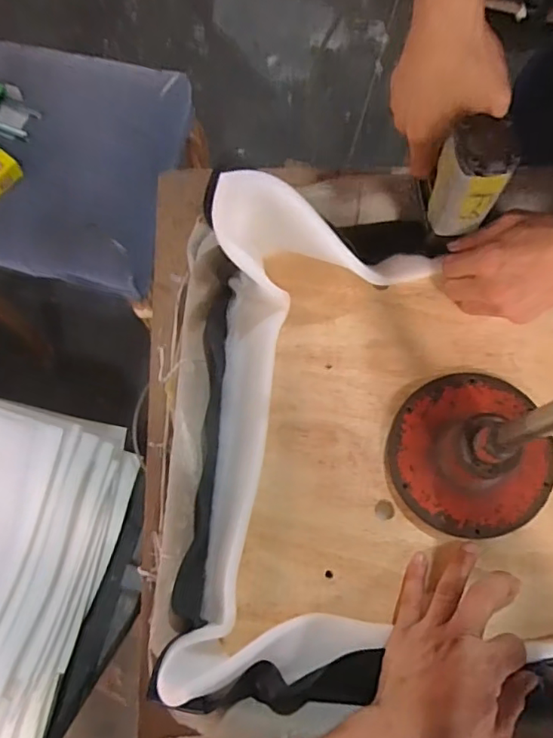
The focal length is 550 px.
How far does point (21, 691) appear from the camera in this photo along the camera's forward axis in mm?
1050

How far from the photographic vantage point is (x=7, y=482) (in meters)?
1.071

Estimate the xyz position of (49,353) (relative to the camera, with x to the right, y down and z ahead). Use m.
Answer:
(-0.609, -0.038, 1.483)

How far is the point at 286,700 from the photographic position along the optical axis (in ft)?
1.336

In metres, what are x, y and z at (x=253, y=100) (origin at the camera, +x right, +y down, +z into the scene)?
(-0.077, -0.917, 2.008)

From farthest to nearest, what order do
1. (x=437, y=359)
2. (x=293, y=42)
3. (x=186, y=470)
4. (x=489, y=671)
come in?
(x=293, y=42) > (x=437, y=359) > (x=186, y=470) > (x=489, y=671)

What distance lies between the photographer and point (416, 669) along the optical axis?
0.394 meters

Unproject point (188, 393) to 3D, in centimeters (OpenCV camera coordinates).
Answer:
(-7.9, 2.3, 49.3)

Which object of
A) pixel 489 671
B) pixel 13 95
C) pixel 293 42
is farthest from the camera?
pixel 293 42

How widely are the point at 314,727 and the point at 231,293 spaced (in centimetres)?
37.7

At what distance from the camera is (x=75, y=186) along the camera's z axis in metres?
1.003

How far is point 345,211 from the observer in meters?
0.550

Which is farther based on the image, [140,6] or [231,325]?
[140,6]

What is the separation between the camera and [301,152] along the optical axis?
206.5cm

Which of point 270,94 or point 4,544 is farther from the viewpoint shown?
point 270,94

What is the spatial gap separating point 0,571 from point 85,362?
0.609m

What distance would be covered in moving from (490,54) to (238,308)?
27.5 centimetres

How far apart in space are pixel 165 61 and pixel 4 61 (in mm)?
1018

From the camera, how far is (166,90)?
1.045 metres

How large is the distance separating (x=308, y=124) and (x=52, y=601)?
1.732m

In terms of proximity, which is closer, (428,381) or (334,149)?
(428,381)

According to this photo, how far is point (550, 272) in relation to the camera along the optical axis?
1.496 feet
